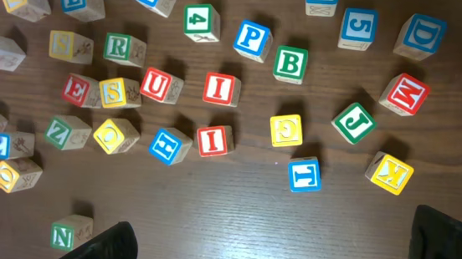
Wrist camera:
Q: For a two-finger grasp, how wide is the green-edged cube located at (293,56)? Say it as you would aloud.
A: thirty millimetres
Q: Ignore everything else; how wide is the yellow-faced cube located at (285,124)? Say it as you would aloud.
A: thirty millimetres
